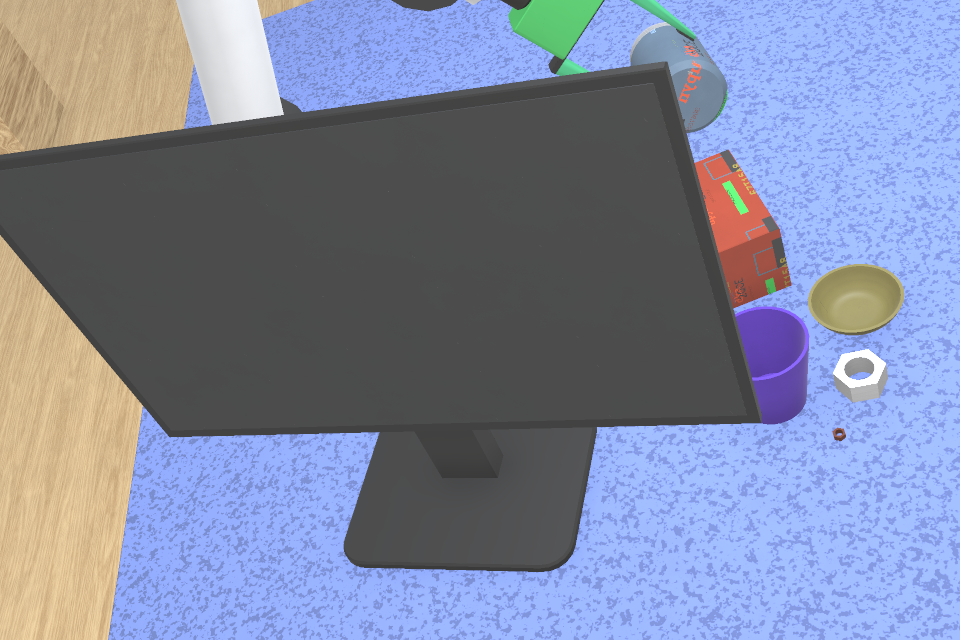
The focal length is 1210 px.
**Question:** camera to the nut at (858, 365) distance pls
A) 166.7 centimetres
B) 104.5 centimetres
**Answer:** B) 104.5 centimetres

**Question:** What depth does the camera see the cup at (772, 354) at?
A) 26.6 centimetres
B) 53.2 centimetres
C) 106.3 centimetres
**Answer:** C) 106.3 centimetres

**Question:** Please tell me the depth of the surface at (648, 271) as seen from the camera.
A) 583.5 centimetres
B) 304.7 centimetres
C) 159.1 centimetres
D) 83.1 centimetres
**Answer:** D) 83.1 centimetres

**Question:** Please tell me whether the bowl at (856, 299) or the monitor at (408, 293) is farther from the camera.
A) the monitor
B) the bowl
**Answer:** B) the bowl

